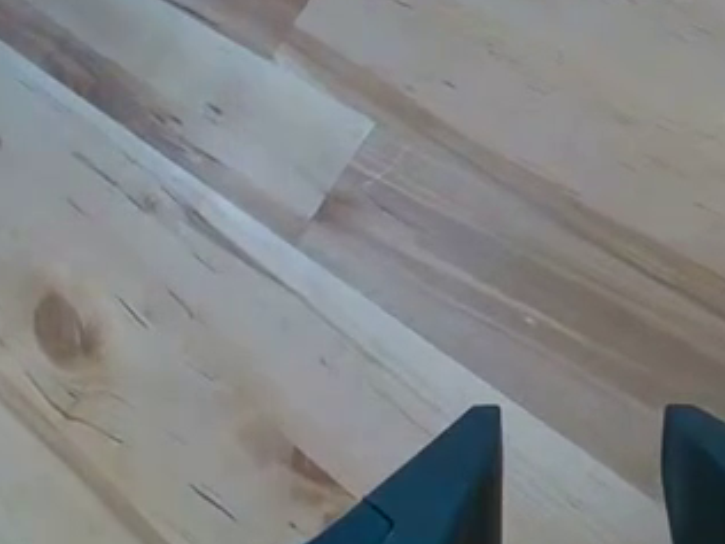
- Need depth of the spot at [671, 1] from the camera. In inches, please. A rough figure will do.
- 8 inches or so.
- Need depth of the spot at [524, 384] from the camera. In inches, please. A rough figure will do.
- 7 inches or so.
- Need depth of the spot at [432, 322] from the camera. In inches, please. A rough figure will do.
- 8 inches or so.
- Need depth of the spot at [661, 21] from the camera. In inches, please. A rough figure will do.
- 8 inches or so.
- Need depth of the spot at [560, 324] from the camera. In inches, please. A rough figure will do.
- 7 inches or so.
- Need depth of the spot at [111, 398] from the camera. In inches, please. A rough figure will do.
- 10 inches or so.
